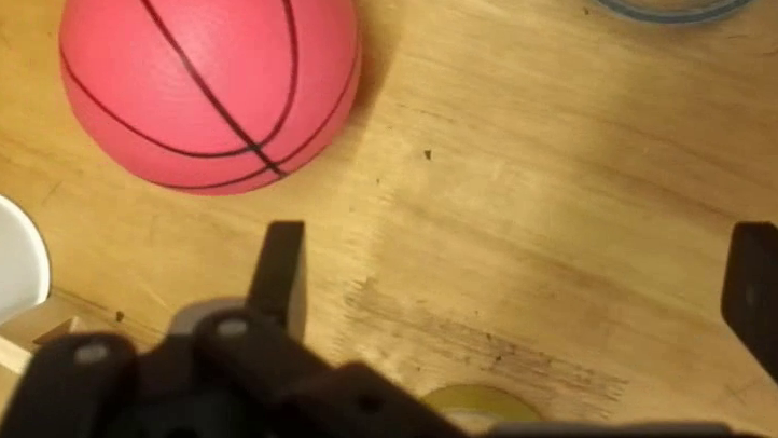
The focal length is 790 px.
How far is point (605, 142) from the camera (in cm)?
34.8
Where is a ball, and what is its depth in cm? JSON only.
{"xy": [210, 46], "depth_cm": 26.8}
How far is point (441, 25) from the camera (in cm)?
35.8
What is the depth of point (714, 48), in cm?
33.1
